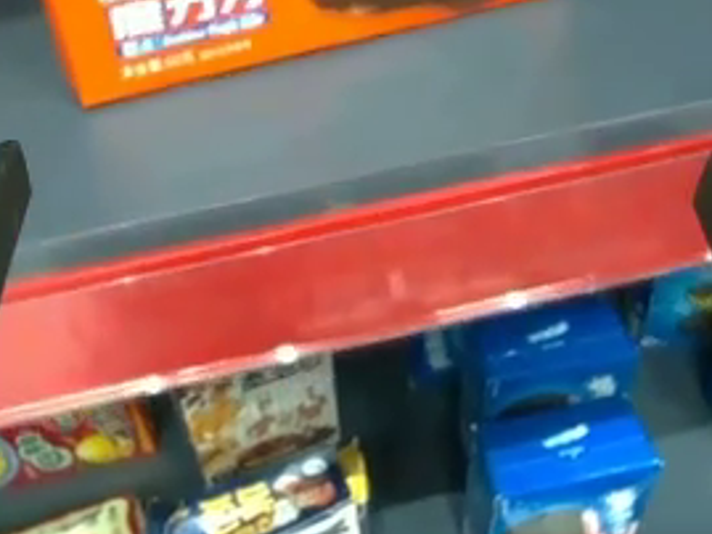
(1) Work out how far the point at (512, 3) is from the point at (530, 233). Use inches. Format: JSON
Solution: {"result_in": 3.7}
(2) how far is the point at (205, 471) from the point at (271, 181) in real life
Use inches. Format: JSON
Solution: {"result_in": 16.0}
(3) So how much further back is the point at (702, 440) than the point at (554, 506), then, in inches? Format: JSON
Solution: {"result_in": 5.4}
